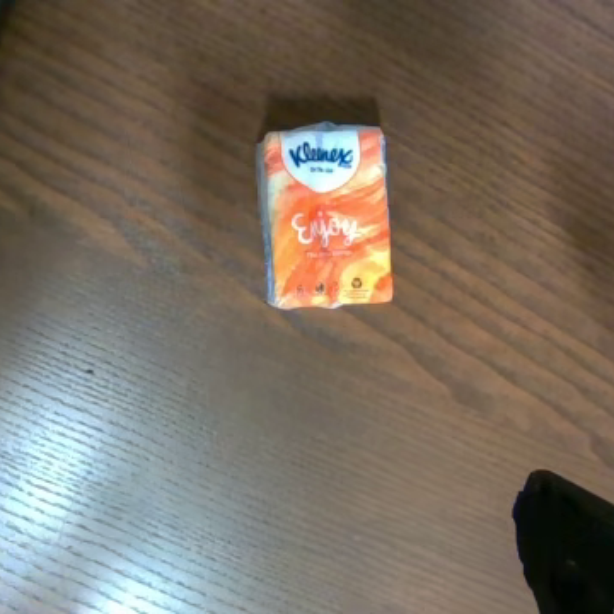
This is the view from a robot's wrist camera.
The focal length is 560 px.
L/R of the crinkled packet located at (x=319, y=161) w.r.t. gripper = right
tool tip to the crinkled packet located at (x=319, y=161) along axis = 0.164 metres
